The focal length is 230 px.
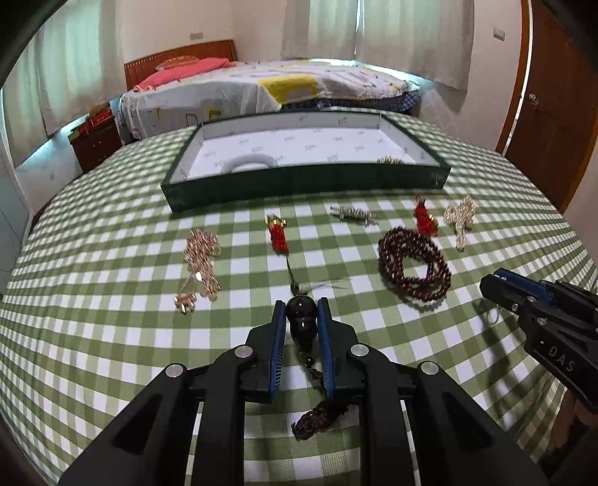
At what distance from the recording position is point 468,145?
0.41 metres

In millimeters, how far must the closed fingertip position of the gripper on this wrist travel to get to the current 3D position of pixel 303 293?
26

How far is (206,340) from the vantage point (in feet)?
0.43

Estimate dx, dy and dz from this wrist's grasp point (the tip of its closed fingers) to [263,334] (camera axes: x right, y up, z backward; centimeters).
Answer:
(-1.6, -0.1, 3.9)

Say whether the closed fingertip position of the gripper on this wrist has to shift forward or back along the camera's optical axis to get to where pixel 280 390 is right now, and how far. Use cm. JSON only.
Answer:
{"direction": "back", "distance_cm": 1.8}

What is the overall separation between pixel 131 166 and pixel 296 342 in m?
0.41

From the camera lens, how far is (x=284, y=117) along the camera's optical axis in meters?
0.34

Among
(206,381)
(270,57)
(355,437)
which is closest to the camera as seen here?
(206,381)

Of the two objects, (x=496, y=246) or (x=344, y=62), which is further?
(x=344, y=62)

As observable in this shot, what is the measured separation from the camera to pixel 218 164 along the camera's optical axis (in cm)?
27.5

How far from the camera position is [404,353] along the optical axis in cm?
12.6

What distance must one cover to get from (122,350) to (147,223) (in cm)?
13.8

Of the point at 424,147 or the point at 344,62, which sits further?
the point at 344,62

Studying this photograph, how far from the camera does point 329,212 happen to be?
21.3cm

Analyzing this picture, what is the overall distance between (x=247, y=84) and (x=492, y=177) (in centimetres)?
62.3

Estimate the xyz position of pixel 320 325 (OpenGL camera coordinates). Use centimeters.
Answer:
(0.8, -3.3, -9.9)

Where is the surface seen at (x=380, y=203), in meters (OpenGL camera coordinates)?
(0.081, 0.048, -0.225)

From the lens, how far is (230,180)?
20.0cm

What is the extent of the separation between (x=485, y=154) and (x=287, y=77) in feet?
1.92

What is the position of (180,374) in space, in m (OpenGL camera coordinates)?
(-0.042, -0.042, -0.062)

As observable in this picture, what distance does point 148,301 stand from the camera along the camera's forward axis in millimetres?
146

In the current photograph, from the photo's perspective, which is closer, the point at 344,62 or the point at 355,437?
the point at 355,437

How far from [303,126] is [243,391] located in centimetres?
39.6

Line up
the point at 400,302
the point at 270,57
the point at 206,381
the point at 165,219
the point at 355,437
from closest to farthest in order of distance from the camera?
the point at 206,381 < the point at 355,437 < the point at 400,302 < the point at 165,219 < the point at 270,57

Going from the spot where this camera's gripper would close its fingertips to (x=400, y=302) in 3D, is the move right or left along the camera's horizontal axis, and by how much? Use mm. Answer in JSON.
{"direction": "right", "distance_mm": 70}

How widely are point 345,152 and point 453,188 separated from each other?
162 millimetres

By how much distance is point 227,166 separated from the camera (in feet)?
0.84
